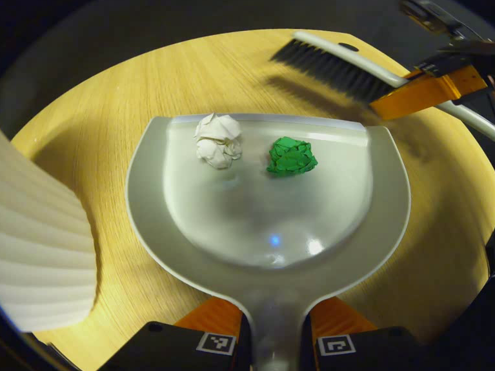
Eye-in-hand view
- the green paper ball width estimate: 3.8 centimeters
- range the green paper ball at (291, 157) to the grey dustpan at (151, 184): 12.0 centimeters
